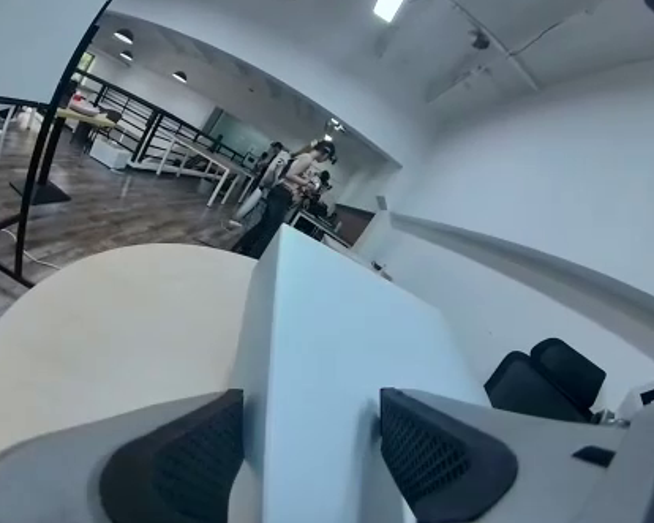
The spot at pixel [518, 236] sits 47 inches from the camera.
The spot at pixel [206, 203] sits 140 inches from the camera.
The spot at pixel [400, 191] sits 124 inches from the camera.
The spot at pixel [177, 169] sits 153 inches from the camera.
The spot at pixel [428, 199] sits 94 inches from the camera.
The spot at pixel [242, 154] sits 188 inches from the camera.
